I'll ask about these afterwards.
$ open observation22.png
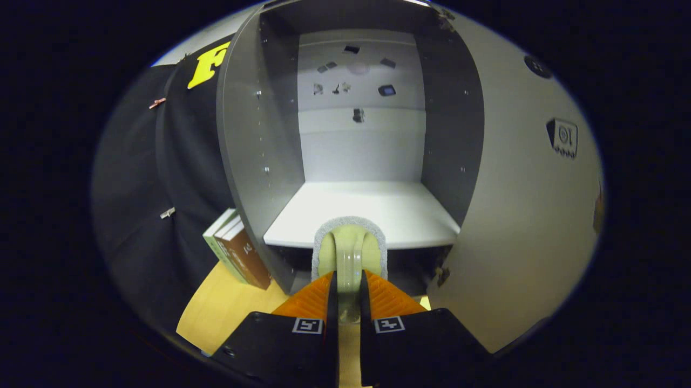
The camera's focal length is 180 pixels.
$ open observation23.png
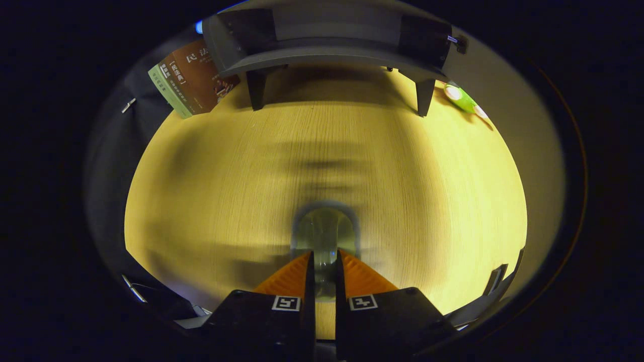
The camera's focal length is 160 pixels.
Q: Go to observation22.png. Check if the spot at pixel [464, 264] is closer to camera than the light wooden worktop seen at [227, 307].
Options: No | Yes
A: Yes
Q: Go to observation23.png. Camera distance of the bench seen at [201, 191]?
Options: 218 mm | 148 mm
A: 148 mm
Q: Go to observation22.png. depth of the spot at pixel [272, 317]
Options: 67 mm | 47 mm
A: 67 mm
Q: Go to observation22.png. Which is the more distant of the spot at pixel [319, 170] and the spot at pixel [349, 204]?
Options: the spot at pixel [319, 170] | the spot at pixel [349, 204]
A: the spot at pixel [319, 170]
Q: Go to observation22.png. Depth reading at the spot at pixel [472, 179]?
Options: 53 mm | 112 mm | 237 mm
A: 237 mm
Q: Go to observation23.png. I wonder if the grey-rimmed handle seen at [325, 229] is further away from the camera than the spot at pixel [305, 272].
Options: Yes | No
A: Yes
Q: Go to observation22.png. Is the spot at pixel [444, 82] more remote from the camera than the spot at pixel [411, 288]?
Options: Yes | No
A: No
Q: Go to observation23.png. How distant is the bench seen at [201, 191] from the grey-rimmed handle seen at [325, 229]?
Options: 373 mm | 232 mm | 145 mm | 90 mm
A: 145 mm
